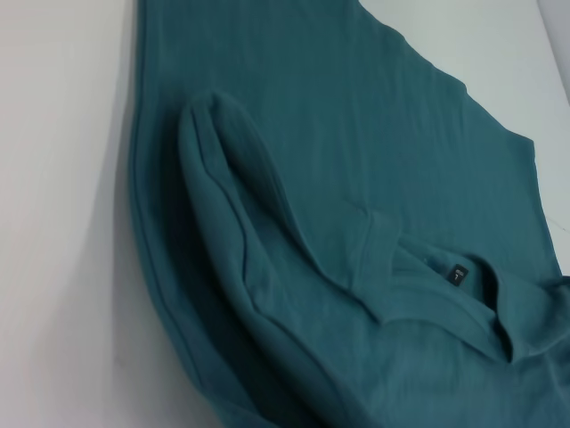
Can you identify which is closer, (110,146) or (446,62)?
(110,146)

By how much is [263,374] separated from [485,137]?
423 millimetres

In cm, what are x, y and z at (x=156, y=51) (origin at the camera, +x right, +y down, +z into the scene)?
(-6.1, -8.3, 27.3)

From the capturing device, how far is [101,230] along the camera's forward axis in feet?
0.723

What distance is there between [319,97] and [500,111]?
1.194ft

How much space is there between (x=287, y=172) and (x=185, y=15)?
102 mm

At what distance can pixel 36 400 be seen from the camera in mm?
182

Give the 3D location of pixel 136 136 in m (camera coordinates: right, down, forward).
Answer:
(-0.064, -0.036, 0.245)

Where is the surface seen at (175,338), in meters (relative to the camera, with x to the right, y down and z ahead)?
(-0.042, 0.049, 0.222)

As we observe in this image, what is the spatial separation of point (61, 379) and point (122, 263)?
51 millimetres

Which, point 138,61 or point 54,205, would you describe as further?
point 138,61

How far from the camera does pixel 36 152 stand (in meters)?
0.211

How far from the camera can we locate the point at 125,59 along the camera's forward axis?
26.0 centimetres

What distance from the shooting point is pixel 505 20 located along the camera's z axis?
2.644ft

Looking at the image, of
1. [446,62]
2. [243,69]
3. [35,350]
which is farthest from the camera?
[446,62]

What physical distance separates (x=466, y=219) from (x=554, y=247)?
8.32 inches

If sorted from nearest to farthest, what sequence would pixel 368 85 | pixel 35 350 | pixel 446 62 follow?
1. pixel 35 350
2. pixel 368 85
3. pixel 446 62

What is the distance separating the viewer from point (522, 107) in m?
0.717

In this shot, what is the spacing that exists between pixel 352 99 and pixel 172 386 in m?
0.257

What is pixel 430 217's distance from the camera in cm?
42.4

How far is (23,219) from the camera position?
0.199 meters

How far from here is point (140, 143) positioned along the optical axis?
24.3 cm

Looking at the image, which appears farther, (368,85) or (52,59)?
(368,85)
